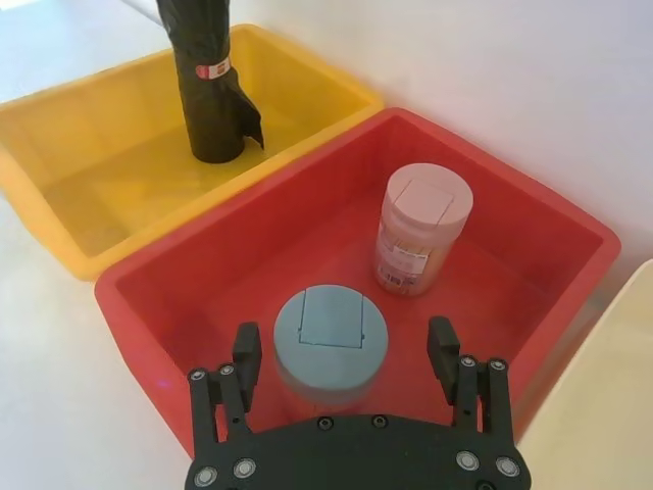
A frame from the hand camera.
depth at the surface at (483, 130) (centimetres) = 29.3
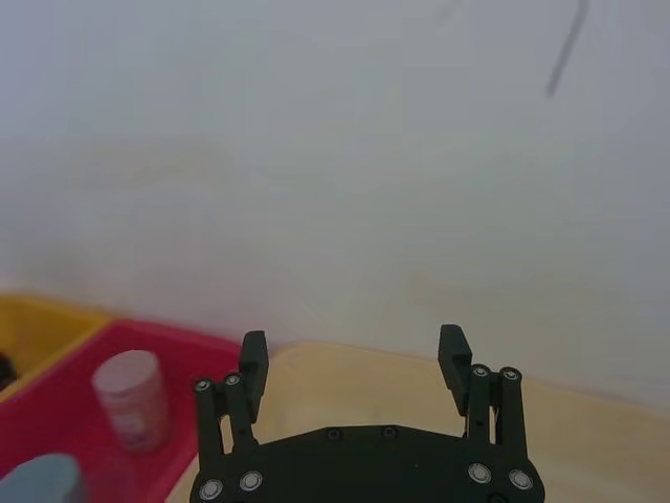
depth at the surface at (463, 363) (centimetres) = 15.8
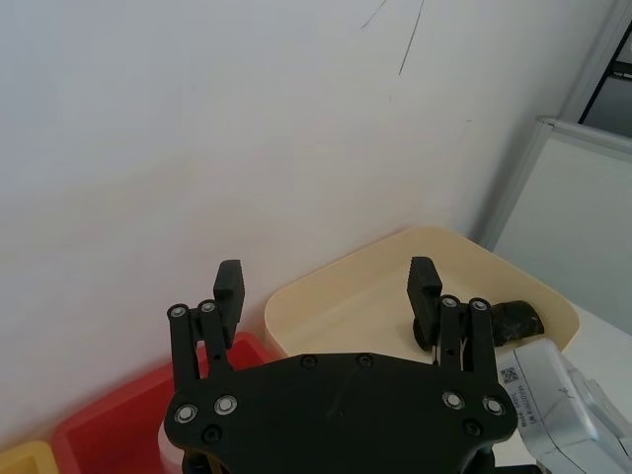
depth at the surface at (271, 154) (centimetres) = 34.3
